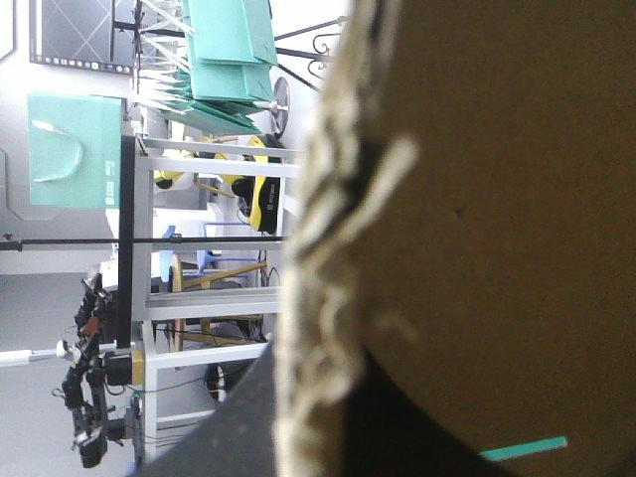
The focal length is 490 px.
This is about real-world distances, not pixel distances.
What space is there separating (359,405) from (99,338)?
6.800 ft

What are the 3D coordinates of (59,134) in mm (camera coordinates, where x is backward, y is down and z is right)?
(-1958, -314, -1005)

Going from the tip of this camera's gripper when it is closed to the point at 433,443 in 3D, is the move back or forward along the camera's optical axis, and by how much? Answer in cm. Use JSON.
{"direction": "back", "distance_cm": 5.5}

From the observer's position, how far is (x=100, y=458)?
2.036 m

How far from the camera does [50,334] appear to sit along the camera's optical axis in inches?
154.94

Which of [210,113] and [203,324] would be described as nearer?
[210,113]

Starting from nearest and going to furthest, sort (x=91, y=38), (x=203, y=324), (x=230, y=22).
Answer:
(x=230, y=22) → (x=203, y=324) → (x=91, y=38)

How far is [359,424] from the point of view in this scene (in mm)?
70

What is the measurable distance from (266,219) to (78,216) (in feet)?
7.362

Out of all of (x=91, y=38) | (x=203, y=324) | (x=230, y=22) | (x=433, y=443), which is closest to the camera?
(x=433, y=443)

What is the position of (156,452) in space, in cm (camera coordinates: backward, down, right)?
(-201.3, 97.0, -63.8)

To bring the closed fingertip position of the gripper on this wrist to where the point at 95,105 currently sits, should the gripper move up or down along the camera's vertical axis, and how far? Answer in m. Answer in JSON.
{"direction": "up", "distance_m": 0.465}

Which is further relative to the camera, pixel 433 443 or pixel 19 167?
pixel 19 167

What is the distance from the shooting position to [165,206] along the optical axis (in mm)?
5297

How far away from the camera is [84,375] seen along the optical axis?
183.6cm

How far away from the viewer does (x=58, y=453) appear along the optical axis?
2808 mm

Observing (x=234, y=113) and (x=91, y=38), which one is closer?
(x=234, y=113)

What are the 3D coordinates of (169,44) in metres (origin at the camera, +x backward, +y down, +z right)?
(-2.082, -0.716, -0.607)

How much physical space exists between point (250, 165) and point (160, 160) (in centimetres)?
33.3

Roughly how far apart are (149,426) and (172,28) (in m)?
1.614

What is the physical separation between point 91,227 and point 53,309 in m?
0.847

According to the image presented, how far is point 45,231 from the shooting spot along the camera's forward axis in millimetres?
4633

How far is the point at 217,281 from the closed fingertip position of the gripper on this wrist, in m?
3.838

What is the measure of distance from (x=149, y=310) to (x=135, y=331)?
13.3 cm

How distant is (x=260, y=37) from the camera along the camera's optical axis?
2025 millimetres

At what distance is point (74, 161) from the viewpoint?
199.1cm

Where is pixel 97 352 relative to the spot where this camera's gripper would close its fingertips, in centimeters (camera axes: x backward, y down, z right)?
(-174.3, 48.9, -81.3)
